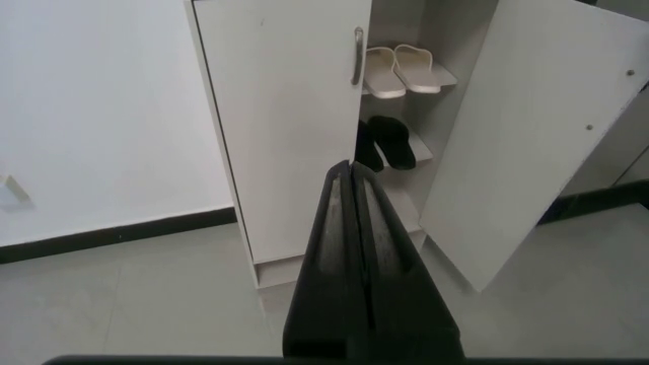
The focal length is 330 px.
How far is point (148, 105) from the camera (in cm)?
85.9
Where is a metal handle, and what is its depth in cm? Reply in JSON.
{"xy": [359, 29], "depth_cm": 54.2}
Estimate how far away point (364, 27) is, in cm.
54.6
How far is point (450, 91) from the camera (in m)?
0.823
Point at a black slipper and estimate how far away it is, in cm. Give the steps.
Location: (388, 130)
Edge pixels: (381, 149), (408, 133)
Size in the image = √((408 − 381)² + (149 − 133)²) = 31 px
Physical size ≈ 9.5 cm
Distance = focal length × physical size ÷ size in the image = 330 × 9.5 ÷ 31 = 101.1 cm
